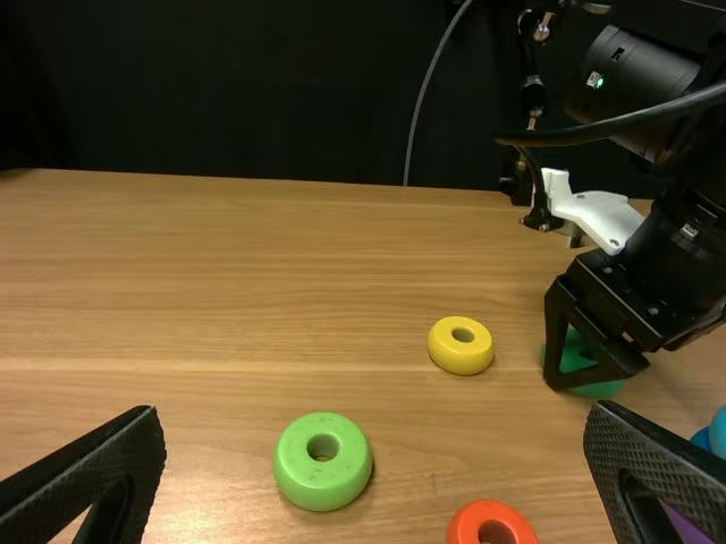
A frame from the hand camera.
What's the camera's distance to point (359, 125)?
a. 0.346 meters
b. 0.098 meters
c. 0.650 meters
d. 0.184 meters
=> c.
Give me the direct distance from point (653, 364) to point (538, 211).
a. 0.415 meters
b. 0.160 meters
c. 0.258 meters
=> b.
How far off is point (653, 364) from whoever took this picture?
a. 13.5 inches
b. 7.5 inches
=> a.
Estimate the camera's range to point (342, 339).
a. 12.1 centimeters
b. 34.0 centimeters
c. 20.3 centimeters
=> b.
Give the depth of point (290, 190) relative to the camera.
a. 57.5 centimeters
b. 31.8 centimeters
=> a.
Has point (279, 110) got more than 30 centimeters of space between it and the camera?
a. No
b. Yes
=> b.
